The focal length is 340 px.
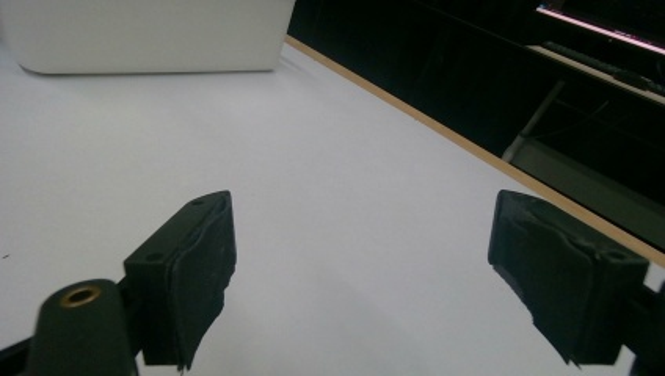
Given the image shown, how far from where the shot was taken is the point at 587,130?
1521 millimetres

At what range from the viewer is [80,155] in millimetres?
225

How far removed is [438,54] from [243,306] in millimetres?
1580

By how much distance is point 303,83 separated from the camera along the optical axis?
0.452 meters

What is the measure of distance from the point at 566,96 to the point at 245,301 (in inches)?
69.08

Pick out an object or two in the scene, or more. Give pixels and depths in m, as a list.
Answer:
- bin (148, 36): 0.316 m

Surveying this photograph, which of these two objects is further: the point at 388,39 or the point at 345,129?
the point at 388,39

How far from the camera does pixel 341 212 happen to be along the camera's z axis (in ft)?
0.858

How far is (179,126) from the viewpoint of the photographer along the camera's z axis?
28.7cm

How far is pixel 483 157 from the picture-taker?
48.0 centimetres

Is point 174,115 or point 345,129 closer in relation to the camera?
point 174,115

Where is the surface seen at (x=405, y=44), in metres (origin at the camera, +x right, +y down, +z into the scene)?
(0.330, -0.642, 1.523)

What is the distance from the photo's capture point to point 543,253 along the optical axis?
0.078 meters

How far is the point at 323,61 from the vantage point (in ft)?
1.998

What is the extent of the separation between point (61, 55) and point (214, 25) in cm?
13.6

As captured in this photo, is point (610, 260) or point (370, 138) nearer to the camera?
point (610, 260)

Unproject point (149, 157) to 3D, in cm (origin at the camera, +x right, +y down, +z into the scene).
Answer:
(-13.1, -2.2, 24.5)

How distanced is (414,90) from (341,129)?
4.458 ft
